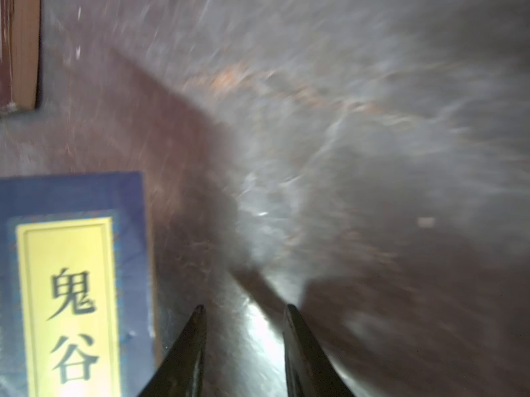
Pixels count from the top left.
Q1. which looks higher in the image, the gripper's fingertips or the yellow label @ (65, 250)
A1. In the image, the yellow label @ (65, 250) appears higher than the gripper's fingertips.

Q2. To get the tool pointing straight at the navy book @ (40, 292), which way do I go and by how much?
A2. Shift it 7.2 centimeters left and 2.3 centimeters up.

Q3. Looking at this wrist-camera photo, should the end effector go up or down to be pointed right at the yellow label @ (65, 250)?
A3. Go up to aim at the yellow label @ (65, 250).

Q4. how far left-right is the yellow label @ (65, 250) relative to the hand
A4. 6.5 centimeters left or so.

